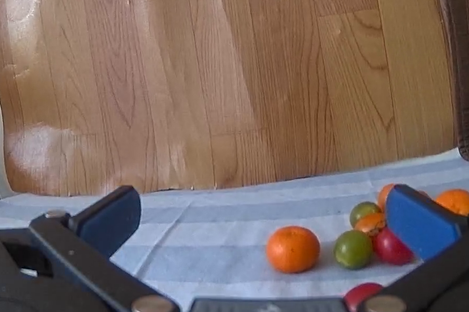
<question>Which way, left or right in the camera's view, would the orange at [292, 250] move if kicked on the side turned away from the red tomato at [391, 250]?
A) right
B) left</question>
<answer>A</answer>
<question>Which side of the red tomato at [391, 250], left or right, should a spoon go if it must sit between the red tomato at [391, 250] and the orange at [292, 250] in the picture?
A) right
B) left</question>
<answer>B</answer>
